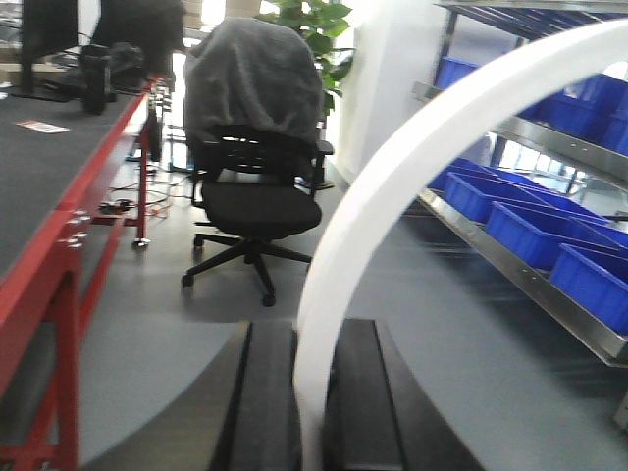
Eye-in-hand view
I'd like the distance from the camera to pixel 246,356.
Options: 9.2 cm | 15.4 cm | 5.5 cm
9.2 cm
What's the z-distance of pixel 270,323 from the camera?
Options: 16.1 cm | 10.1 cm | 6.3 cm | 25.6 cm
10.1 cm
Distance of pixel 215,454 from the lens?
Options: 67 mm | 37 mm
67 mm
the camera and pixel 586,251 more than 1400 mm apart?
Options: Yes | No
Yes
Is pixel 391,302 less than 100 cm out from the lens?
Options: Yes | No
No
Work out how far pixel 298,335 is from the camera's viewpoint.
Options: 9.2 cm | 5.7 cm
9.2 cm
